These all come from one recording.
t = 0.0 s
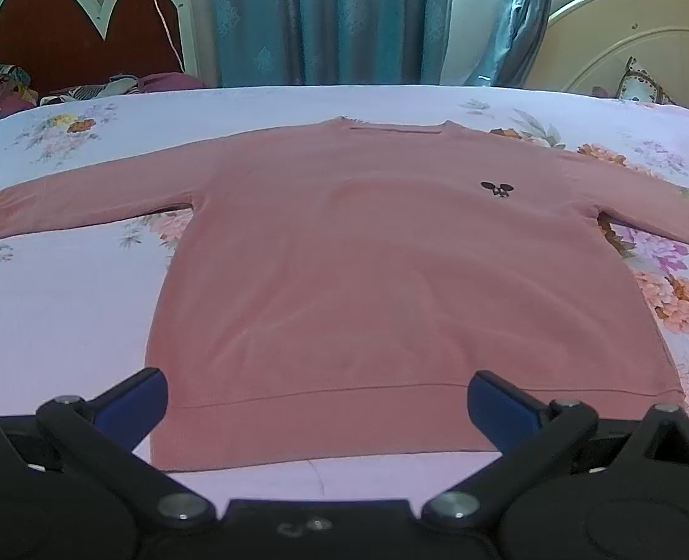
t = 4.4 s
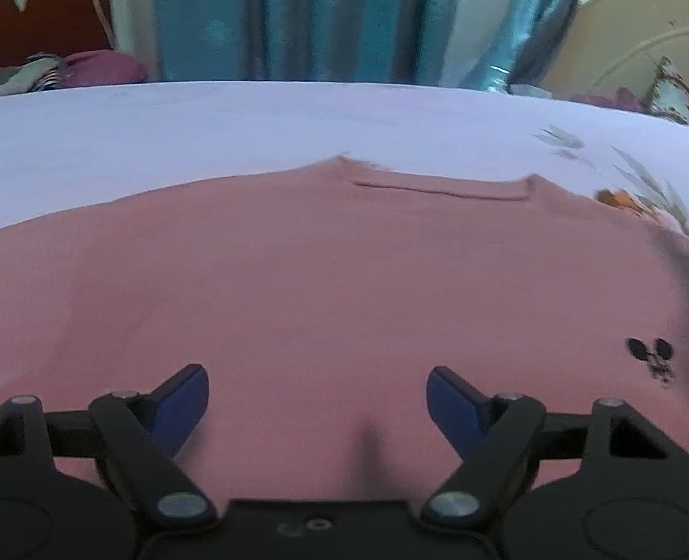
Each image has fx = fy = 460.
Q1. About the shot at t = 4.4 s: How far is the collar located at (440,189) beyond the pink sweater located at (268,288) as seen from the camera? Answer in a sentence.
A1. It's 9.2 centimeters deeper.

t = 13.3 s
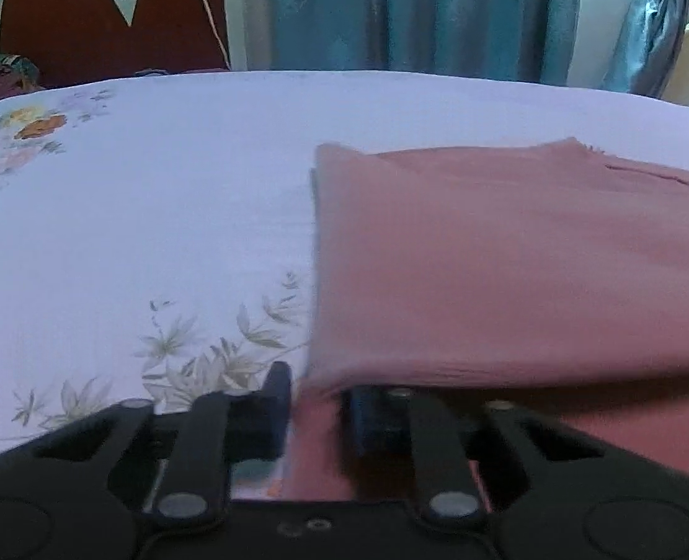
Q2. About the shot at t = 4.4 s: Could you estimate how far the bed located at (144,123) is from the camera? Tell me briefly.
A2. About 42.6 centimeters.

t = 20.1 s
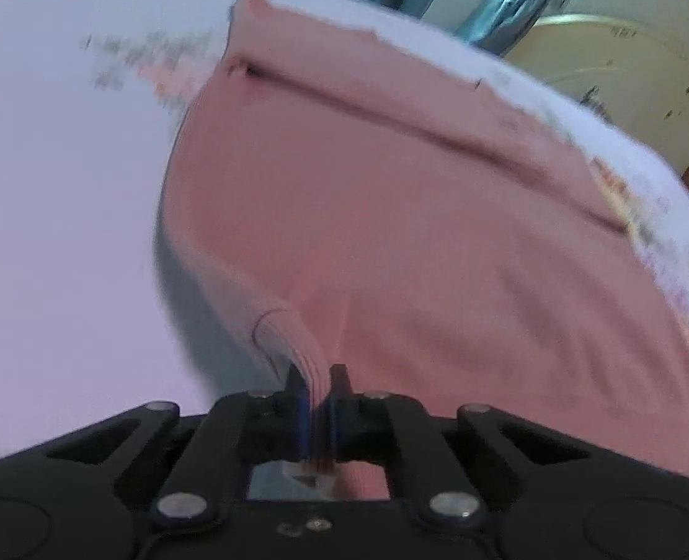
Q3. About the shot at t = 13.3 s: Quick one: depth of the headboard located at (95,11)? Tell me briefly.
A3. Around 113.5 centimeters.

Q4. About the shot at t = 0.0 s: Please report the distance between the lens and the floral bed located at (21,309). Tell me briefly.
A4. 39.9 centimeters or so.

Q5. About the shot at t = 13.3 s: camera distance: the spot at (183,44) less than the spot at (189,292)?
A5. No.

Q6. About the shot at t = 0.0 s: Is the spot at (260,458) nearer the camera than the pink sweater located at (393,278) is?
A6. Yes.

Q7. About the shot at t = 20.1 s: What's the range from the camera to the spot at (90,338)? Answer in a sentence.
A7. That's 19.4 centimeters.

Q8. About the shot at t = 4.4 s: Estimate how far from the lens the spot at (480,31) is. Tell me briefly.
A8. Looks like 120.5 centimeters.

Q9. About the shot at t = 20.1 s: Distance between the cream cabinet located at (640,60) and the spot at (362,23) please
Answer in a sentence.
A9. I get 150.6 centimeters.

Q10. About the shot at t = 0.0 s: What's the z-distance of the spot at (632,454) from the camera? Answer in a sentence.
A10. It's roughly 7.3 centimeters from the lens.

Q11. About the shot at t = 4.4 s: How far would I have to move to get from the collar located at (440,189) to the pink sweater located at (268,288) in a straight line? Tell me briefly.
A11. Estimated: 17.7 centimeters.

